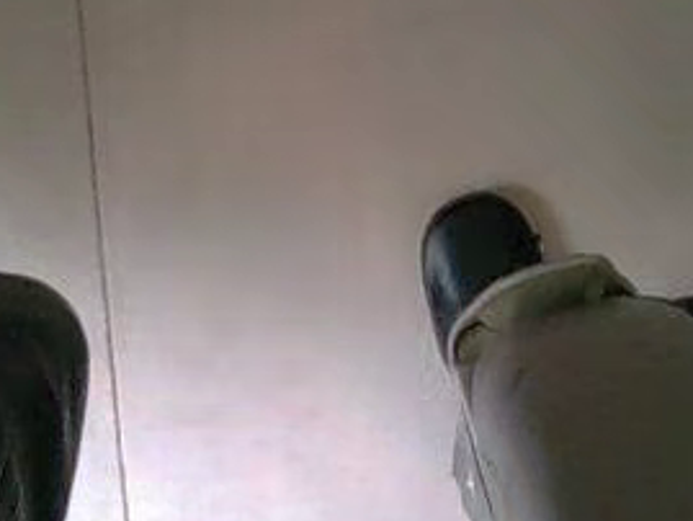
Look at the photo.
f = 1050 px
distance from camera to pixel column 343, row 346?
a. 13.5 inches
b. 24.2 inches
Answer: b. 24.2 inches
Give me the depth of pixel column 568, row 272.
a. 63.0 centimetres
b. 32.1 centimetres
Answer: b. 32.1 centimetres
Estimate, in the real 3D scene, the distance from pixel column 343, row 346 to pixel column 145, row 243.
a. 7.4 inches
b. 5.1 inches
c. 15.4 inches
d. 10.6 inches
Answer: b. 5.1 inches
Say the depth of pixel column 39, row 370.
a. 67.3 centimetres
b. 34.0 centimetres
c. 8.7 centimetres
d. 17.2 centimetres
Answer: c. 8.7 centimetres
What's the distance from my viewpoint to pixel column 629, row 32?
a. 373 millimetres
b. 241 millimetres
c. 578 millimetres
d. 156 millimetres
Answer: c. 578 millimetres
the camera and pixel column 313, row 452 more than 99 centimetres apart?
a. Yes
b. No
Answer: b. No
